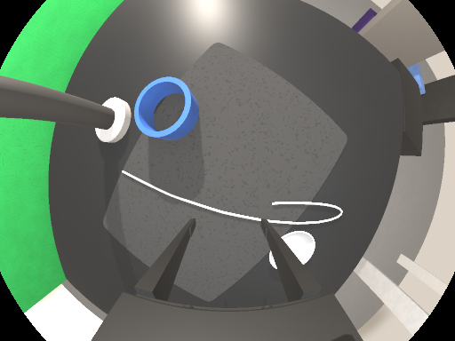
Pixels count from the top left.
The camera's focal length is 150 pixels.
### How far left or right, up or down, and forward or back must the fingertips move to reach the roll of tape at 152,101?
Go 5.0in left, 6.3in up and 3.4in forward.

### How far left or right, up or down, and forward or back must the fingertips move to reach the bowl at 299,246?
Go 5.2in right, 3.9in down and 3.0in forward.

### How far left or right, up or down, and forward or back must the fingertips move to reach the point at 283,301?
Go 5.4in right, 11.0in down and 2.8in forward.

